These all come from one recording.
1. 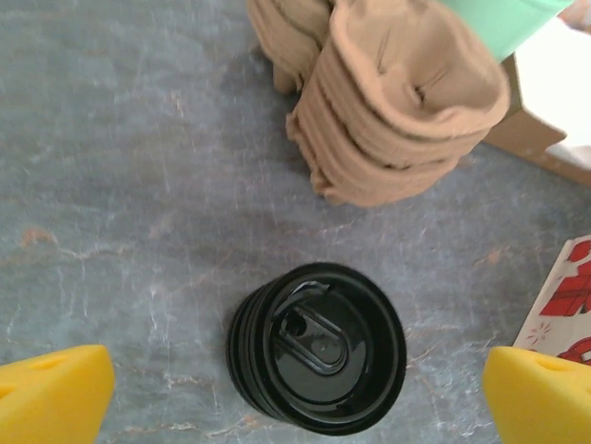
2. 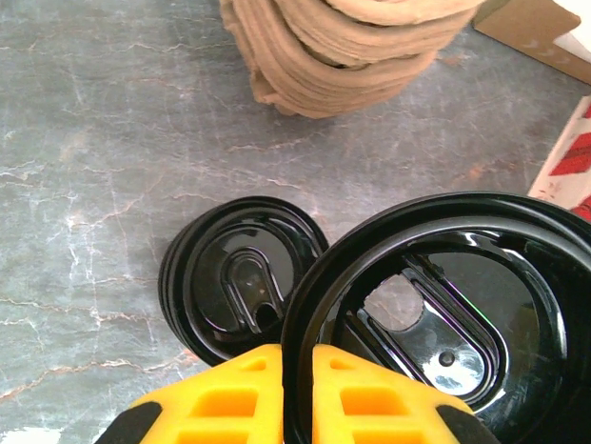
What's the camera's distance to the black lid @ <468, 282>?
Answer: Roughly 106 millimeters
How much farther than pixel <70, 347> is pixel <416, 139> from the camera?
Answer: Roughly 97 millimeters
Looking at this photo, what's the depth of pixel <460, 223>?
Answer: Roughly 84 millimeters
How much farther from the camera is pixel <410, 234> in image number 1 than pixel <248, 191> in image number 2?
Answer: 83 millimeters
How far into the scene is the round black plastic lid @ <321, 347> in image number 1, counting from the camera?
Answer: Roughly 217 millimeters
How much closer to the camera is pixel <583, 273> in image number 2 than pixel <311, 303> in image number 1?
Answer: 137 millimeters
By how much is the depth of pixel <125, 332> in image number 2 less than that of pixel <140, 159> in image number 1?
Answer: 53 millimeters
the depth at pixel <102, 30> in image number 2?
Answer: Roughly 230 millimeters
